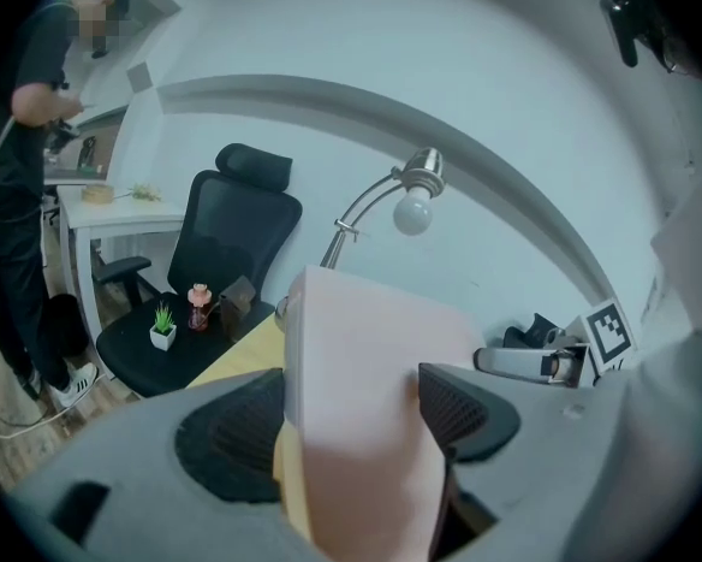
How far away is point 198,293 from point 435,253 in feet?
3.178

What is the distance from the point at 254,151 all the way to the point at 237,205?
0.261 meters

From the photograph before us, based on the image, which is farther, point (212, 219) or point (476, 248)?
point (476, 248)

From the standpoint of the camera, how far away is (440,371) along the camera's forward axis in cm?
8.2

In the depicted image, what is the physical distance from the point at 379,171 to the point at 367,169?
0.053 meters

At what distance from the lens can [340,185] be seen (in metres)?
0.736

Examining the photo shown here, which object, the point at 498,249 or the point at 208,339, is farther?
the point at 498,249

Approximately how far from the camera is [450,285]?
32.14 inches

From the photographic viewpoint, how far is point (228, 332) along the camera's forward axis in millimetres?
575

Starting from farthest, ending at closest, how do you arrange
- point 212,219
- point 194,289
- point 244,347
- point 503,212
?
point 503,212, point 212,219, point 194,289, point 244,347

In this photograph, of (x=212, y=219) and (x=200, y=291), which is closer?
(x=200, y=291)

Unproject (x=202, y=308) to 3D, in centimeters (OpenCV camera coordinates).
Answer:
(-53.6, 10.1, 54.3)

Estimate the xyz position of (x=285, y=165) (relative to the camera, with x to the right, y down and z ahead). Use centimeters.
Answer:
(-27.5, -48.9, 66.6)

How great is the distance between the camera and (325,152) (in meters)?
0.700

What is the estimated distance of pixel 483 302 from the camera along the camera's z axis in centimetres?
82.4

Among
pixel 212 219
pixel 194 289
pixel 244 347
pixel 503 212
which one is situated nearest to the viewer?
pixel 244 347

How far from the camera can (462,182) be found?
2.256ft

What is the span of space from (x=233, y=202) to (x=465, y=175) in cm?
102.4

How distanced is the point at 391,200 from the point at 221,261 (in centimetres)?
75.8

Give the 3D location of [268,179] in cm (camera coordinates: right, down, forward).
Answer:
(-34.3, -42.4, 66.2)

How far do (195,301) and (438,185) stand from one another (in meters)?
0.752

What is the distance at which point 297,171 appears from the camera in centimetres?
72.9

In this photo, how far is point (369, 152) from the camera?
27.14 inches
